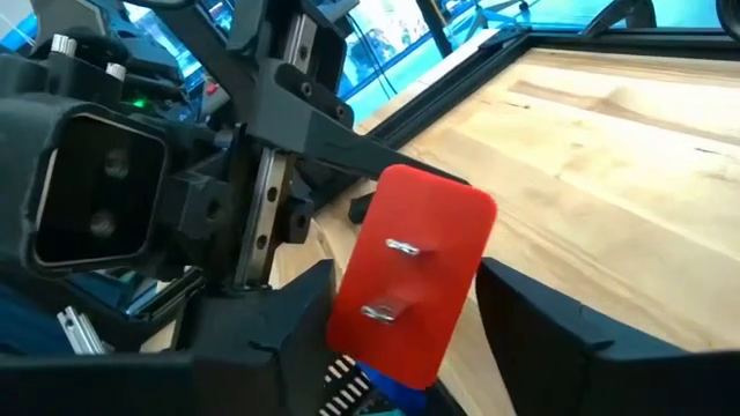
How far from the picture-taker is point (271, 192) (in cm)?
15.2

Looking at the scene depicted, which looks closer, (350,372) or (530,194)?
(350,372)

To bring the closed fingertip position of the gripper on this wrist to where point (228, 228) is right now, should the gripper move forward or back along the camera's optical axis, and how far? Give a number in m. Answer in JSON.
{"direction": "forward", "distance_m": 0.033}

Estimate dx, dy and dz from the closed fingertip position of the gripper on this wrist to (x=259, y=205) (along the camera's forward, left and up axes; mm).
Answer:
(38, 57, 20)

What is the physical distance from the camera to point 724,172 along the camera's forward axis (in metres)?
0.26

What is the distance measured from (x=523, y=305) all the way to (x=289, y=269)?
413mm

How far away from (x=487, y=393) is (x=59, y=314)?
0.52 meters

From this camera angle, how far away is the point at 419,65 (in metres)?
3.07

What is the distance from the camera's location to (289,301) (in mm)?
77

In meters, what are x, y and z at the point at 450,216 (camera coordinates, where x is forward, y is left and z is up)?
(0.091, -0.018, -0.002)

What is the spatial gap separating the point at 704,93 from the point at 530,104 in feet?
0.53

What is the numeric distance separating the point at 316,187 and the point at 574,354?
481 millimetres

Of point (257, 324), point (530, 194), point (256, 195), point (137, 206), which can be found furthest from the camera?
point (530, 194)

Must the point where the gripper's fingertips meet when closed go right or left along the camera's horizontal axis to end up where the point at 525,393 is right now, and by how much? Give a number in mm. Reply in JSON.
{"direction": "right", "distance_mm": 21}

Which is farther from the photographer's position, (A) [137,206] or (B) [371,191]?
(B) [371,191]

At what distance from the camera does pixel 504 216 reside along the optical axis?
0.34 meters

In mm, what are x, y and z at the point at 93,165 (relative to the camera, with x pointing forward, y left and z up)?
(108, 83, 12)

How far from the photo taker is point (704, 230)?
24.1 centimetres

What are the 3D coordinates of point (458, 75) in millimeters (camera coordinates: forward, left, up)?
(576, -125, 204)

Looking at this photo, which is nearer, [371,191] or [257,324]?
[257,324]

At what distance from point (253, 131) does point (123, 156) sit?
1.59 inches

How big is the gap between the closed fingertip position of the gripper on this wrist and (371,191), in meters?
0.38

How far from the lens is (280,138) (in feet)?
0.42

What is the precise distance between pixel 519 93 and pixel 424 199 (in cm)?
44.3

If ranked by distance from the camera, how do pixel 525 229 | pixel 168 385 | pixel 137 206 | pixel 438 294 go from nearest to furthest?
pixel 168 385
pixel 438 294
pixel 137 206
pixel 525 229

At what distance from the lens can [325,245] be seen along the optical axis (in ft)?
1.51

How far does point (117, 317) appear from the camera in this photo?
0.50 meters
